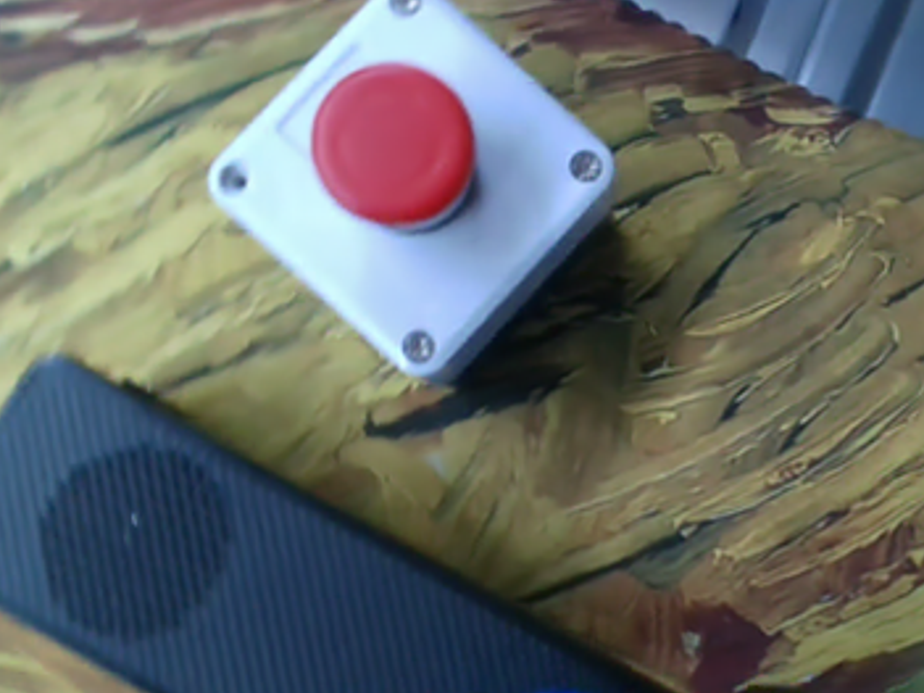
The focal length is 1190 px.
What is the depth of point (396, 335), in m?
0.27
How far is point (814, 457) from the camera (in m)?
0.34
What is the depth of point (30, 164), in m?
0.34
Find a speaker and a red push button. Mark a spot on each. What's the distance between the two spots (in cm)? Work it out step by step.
Speaker: pixel (225, 586), depth ≈ 28.2 cm
Red push button: pixel (411, 169), depth ≈ 24.6 cm
Offset across the image ≈ 10.5 cm
Depth offset = 28.2 - 24.6 = 3.6 cm
Distance = √(offset across the image² + depth offset²) = √(10.5² + 3.6²) = 11.1 cm
